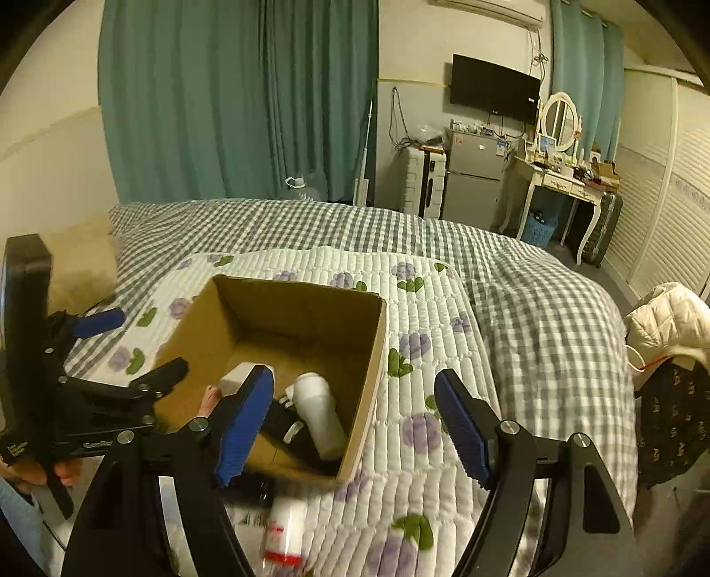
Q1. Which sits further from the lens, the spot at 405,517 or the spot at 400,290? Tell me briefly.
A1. I'd go with the spot at 400,290.

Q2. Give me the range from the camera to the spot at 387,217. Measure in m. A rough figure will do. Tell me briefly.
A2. 0.60 m or so.

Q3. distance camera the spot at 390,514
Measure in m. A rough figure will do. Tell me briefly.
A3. Looks like 0.19 m.

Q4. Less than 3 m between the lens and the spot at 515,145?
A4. Yes

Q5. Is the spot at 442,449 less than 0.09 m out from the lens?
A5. No

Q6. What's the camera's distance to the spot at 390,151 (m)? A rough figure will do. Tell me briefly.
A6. Depth: 2.00 m.

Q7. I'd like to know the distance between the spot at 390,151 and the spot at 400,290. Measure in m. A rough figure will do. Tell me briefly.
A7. Close to 1.97 m.

